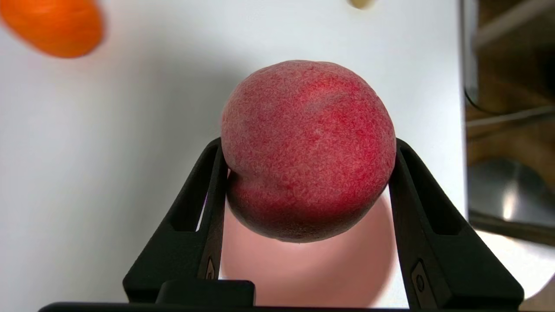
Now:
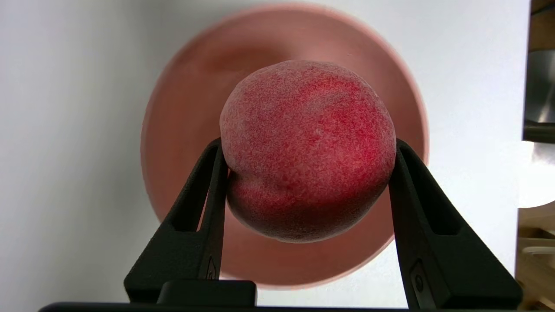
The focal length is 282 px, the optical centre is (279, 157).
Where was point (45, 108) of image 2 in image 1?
[135, 187]
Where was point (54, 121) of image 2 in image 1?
[139, 197]
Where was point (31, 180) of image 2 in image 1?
[111, 239]
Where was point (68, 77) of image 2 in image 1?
[156, 167]
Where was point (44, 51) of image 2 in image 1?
[144, 149]
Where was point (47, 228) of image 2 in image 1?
[113, 277]
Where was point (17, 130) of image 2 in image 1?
[111, 200]
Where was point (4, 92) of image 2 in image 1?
[110, 174]
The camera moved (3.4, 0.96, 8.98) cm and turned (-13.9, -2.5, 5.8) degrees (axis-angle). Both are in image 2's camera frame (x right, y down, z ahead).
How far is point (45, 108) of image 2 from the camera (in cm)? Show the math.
In image 1: (135, 187)
Lens distortion: small
With the camera's turn undone = (135, 187) rotated by (13.9, 2.5, -5.8) degrees = (151, 132)
Parallax in x = 151 − 45 = 106 px
Pixels from centre = 151 − 279 = -128 px
Depth = (focal length × move right − pixels from centre × move ahead) / parallax = (282 × 3.4 − (-128) × 8.98) / 106 = (958.8 − (-1149.44)) / 106 = 2108.24 / 106 = 19.9 cm
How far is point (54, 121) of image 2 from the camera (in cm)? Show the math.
In image 1: (139, 197)
Lens distortion: small
With the camera's turn undone = (139, 197) rotated by (13.9, 2.5, -5.8) degrees = (157, 141)
Parallax in x = 157 − 54 = 103 px
Pixels from centre = 157 − 279 = -122 px
Depth = (focal length × move right − pixels from centre × move ahead) / parallax = (282 × 3.4 − (-122) × 8.98) / 103 = (958.8 − (-1095.56)) / 103 = 2054.36 / 103 = 19.9 cm
